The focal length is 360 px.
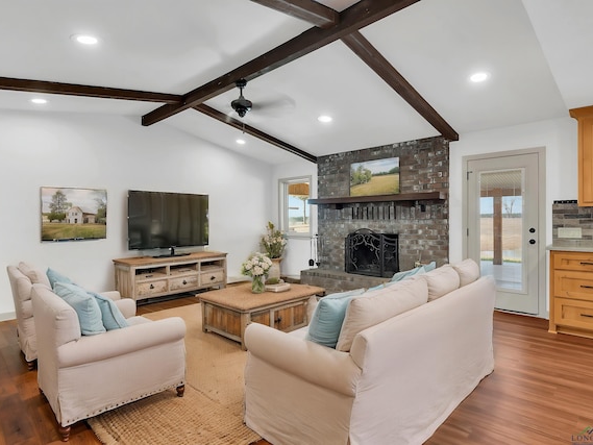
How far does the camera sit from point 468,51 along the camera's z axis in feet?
10.9

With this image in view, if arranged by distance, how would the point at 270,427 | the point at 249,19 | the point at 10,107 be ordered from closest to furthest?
the point at 270,427
the point at 249,19
the point at 10,107

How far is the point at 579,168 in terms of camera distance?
4028 mm

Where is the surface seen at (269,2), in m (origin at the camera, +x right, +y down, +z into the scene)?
(-0.19, -1.50, 2.47)

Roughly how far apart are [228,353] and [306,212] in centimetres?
426

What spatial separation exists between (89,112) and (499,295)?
6112mm

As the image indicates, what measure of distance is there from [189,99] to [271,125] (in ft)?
4.86

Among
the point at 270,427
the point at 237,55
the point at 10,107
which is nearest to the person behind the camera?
the point at 270,427

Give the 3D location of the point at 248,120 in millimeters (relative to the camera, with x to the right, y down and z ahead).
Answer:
(-753, -1596, 5647)

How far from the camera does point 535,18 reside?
2.50 meters

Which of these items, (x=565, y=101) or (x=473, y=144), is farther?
(x=473, y=144)

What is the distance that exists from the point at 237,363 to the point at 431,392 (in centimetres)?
167

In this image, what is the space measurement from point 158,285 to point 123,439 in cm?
334

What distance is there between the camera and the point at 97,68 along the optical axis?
3523mm

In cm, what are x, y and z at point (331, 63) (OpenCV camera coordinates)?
(36, -165, 377)

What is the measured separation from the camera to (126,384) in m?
2.24

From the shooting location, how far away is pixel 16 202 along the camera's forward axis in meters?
4.48

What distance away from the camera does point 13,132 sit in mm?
4439

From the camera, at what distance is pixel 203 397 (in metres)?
2.55

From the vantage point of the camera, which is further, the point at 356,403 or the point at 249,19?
the point at 249,19

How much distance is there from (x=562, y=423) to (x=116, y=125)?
235 inches

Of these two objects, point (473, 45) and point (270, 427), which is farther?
point (473, 45)

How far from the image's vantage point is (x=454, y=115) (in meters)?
4.64
